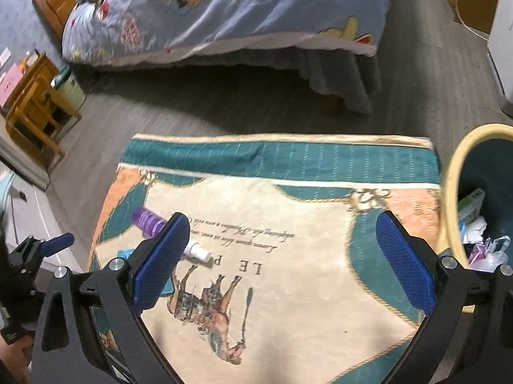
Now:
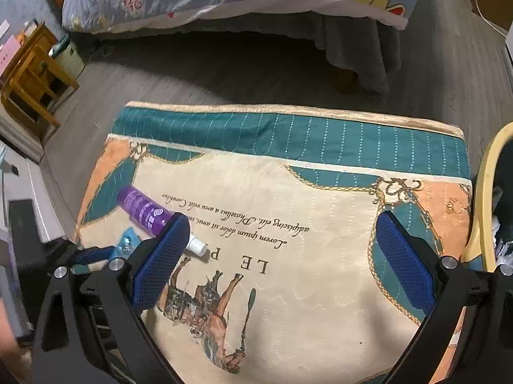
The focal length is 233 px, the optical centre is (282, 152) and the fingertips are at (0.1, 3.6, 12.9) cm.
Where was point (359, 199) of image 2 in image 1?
[335, 208]
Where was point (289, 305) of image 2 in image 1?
[281, 300]
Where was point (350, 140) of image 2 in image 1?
[326, 160]
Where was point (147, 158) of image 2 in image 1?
[156, 183]
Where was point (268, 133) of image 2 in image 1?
[258, 158]
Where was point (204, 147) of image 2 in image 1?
[205, 172]
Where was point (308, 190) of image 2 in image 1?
[292, 203]
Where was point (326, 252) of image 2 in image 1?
[310, 254]
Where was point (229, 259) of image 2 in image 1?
[230, 264]
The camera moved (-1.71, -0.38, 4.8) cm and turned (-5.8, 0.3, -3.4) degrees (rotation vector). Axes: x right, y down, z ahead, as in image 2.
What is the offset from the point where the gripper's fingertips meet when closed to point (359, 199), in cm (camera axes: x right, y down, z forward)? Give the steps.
Same point in image 1: (335, 208)
Lens distortion: small
Corrected for the turn = (335, 208) rotated by (5.8, -0.3, 3.4) degrees = (330, 186)
Shift in x = 330 - 359 = -29 px
Pixels from centre = 330 - 282 = 48 px
Depth = (focal length * move right - pixels from centre * move ahead) / shift = (233 * (-1.71) - 48 * 4.8) / (-29) = (-398.43 - 230.4) / (-29) = -628.83 / (-29) = 21.7 cm
Right of the camera ~ 7.5 cm
Down from the camera ~ 4.7 cm
Offset = (right, down, depth) - fingertips = (7.5, 4.7, 21.7) - (0.1, 3.6, 12.9) = (7.4, 1.1, 8.8) cm
Between the fingers? no
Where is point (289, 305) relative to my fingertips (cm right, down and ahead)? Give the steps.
Same point in image 1: (281, 300)
Lens distortion: large, but it mostly cancels out here
Corrected for the turn = (281, 300) rotated by (5.8, -0.3, 3.4) degrees = (272, 268)
Shift in y = 268 - 305 = -37 px
Pixels from centre = 268 - 152 = 116 px
Depth = (focal length * move down - pixels from centre * move ahead) / shift = (233 * (-0.38) - 116 * 4.8) / (-37) = (-88.54 - 556.8) / (-37) = -645.34 / (-37) = 17.4 cm
Right of the camera ~ 0.6 cm
Down from the camera ~ 13.6 cm
Offset = (right, down, depth) - fingertips = (0.6, 13.6, 17.4) - (0.1, 3.6, 12.9) = (0.5, 10.0, 4.5) cm
Between the fingers? no
